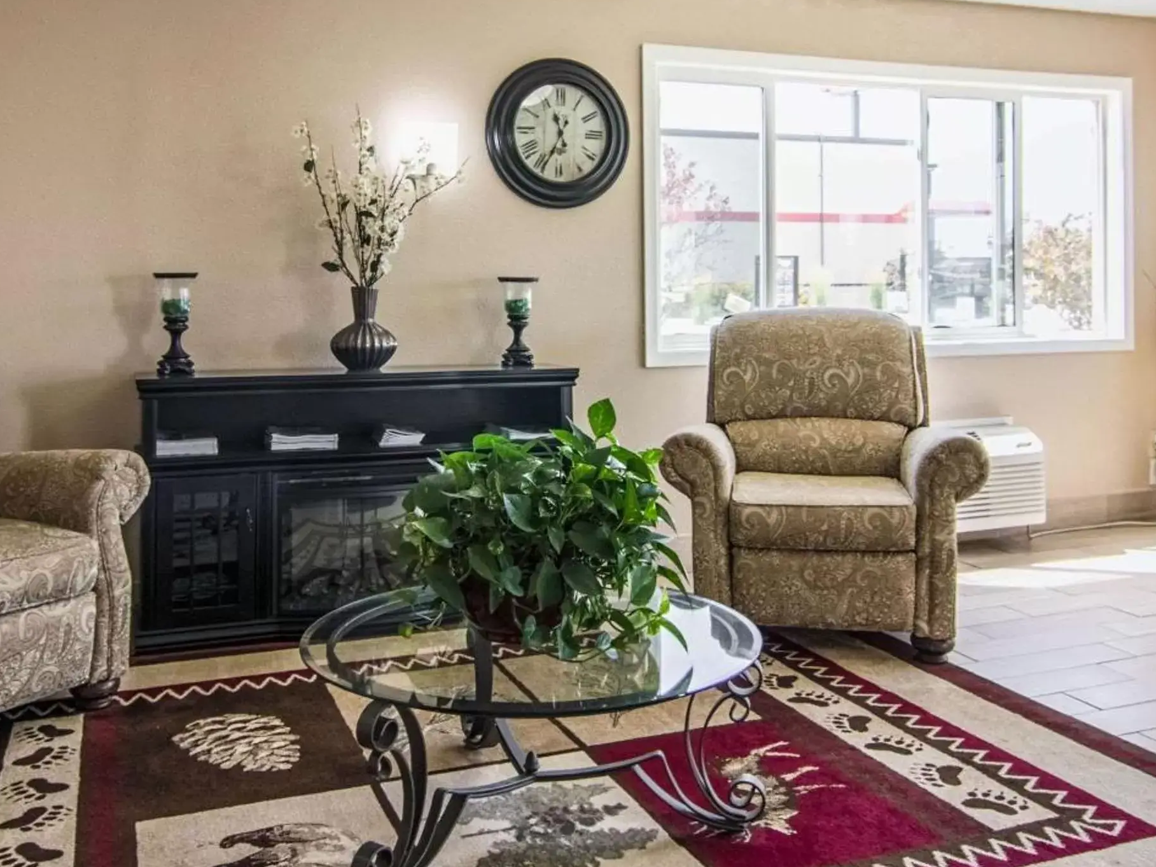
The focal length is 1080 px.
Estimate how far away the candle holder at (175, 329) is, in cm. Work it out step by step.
Endpoints: (175, 271), (175, 376)
Actual size ≈ 34.8 cm
Size in the image = 376 - 271 = 105 px
Distance from the camera = focal length · actual size / size in the image = 1080 · 34.8 / 105 = 357.9 cm
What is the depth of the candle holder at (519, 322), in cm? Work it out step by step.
Endpoints: (517, 276), (517, 368)
Actual size ≈ 34.0 cm
Size in the image = 368 - 276 = 92 px
Distance from the camera = focal length · actual size / size in the image = 1080 · 34.0 / 92 = 399.1 cm
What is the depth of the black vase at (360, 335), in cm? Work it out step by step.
Endpoints: (363, 286), (363, 372)
Actual size ≈ 29.5 cm
Size in the image = 372 - 286 = 86 px
Distance from the camera = focal length · actual size / size in the image = 1080 · 29.5 / 86 = 370.5 cm
